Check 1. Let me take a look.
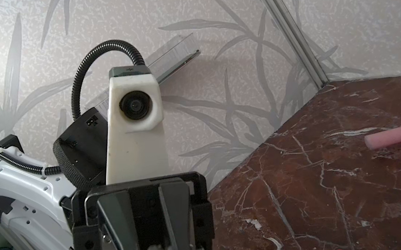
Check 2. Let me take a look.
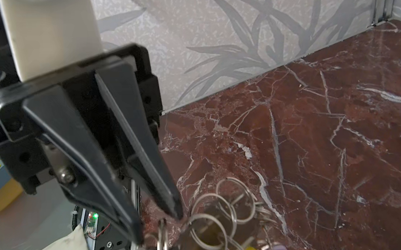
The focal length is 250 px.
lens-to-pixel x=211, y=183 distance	488 millimetres
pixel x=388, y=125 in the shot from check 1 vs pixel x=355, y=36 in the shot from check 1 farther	pixel x=355, y=36 in the shot from check 1
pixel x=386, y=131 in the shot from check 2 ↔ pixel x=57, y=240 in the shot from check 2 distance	641 millimetres
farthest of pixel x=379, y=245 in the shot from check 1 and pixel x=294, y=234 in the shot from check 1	pixel x=294, y=234 in the shot from check 1
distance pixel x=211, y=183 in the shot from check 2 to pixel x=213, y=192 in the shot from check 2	21 millimetres
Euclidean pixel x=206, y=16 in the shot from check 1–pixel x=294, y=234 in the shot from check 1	605 millimetres
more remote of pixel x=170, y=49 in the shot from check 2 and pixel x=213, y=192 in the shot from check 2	pixel x=170, y=49 in the shot from check 2
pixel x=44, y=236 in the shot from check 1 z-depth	385 millimetres
